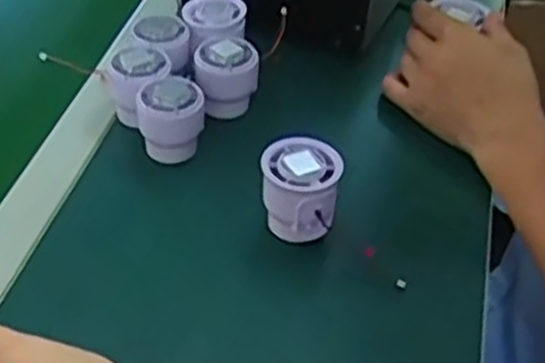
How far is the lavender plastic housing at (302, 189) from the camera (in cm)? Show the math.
Edges: (302, 135), (302, 243)
Physical span ≈ 7.4 cm
Span in the image = 243 − 135 = 108 px
Focal length ≈ 820 px
Depth = focal length × physical span ÷ span in the image = 820 × 7.4 ÷ 108 = 56.2 cm
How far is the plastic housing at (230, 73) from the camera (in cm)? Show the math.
Edges: (226, 36), (226, 119)
Physical span ≈ 6.7 cm
Span in the image = 119 − 36 = 83 px
Depth = focal length × physical span ÷ span in the image = 820 × 6.7 ÷ 83 = 66.2 cm
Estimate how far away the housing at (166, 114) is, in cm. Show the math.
Edges: (170, 75), (170, 164)
Physical span ≈ 6.7 cm
Span in the image = 164 − 75 = 89 px
Depth = focal length × physical span ÷ span in the image = 820 × 6.7 ÷ 89 = 61.7 cm
